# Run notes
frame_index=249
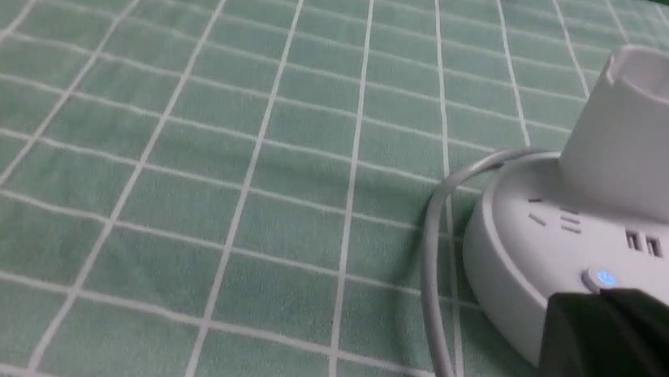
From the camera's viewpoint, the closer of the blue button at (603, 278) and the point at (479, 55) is the blue button at (603, 278).
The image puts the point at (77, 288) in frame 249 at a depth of 0.275 m.
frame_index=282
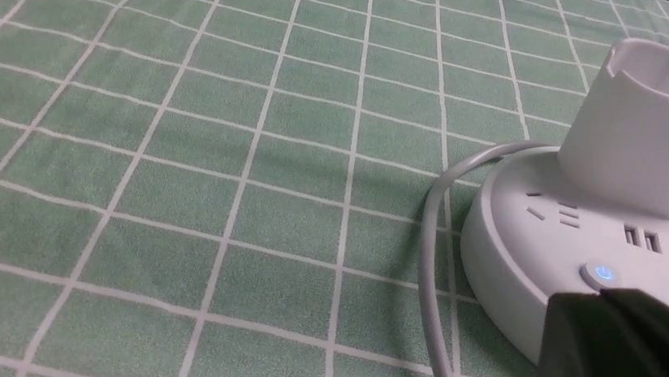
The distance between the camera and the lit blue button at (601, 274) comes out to 0.287 m.
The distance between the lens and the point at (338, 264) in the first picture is 0.313 m.
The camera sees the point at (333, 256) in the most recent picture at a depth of 0.312 m.
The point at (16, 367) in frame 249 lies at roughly 0.245 m from the camera.
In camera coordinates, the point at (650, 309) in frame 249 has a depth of 0.109 m.
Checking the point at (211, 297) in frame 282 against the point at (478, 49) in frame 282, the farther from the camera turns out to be the point at (478, 49) in frame 282.
